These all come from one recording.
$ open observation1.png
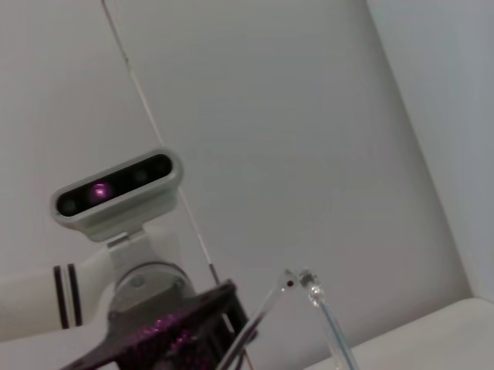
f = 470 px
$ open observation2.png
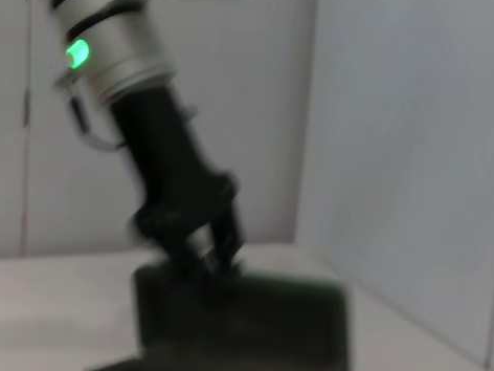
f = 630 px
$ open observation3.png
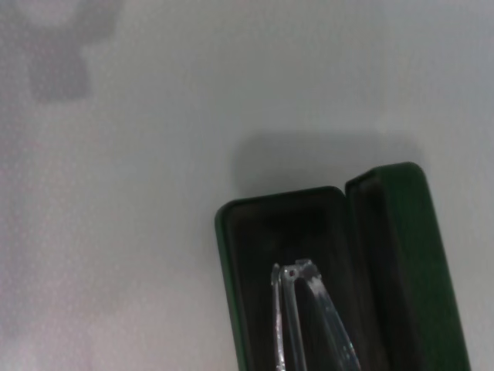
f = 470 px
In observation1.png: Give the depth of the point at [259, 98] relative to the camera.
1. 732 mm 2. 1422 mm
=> 1
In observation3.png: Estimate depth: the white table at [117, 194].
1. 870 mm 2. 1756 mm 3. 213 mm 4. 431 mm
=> 3
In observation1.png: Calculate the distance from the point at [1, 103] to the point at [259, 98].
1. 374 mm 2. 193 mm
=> 1
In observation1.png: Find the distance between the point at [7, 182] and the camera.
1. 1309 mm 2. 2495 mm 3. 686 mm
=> 3
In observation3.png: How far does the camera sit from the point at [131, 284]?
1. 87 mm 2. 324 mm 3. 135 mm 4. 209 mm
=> 4
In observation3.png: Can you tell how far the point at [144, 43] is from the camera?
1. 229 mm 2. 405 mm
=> 1
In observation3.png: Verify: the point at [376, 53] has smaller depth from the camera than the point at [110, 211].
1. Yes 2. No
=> 2
